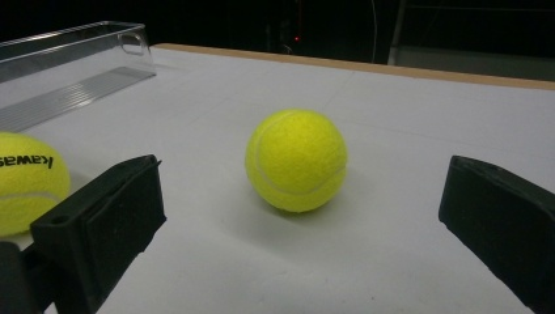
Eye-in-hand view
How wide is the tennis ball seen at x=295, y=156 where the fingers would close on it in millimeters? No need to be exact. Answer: 62 millimeters
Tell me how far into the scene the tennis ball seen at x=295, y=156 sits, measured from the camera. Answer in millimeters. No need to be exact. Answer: 155 millimeters
